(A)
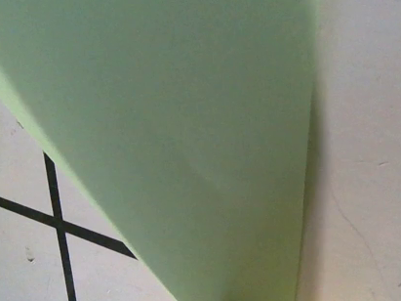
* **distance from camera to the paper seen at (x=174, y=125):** 78 millimeters.
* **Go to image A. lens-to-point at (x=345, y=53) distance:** 61 millimeters.
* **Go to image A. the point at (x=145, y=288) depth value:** 103 millimeters.
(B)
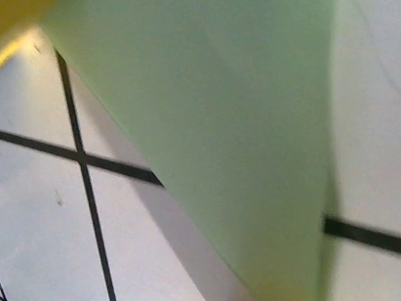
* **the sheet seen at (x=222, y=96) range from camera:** 73 millimeters.
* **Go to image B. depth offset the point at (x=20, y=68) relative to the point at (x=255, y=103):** 46 millimeters.
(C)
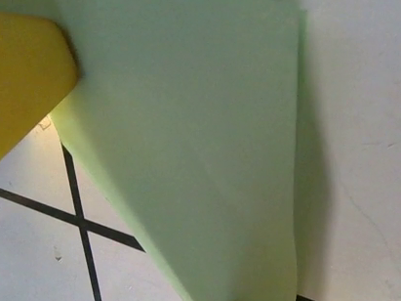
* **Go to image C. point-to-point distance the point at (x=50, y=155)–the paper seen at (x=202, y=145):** 57 millimeters.
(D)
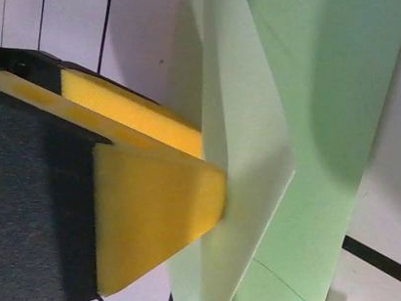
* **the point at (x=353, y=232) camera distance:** 99 millimeters.
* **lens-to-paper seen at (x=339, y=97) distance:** 105 millimeters.
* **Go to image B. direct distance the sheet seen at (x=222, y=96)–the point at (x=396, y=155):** 32 millimeters.
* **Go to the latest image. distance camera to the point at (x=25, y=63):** 137 millimeters.
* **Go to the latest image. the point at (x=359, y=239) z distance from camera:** 98 millimeters.
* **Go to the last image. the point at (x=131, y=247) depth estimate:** 84 millimeters.
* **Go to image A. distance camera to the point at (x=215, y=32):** 68 millimeters.
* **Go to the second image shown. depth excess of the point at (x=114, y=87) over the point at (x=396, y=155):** 36 millimeters.
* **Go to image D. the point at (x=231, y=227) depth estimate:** 108 millimeters.
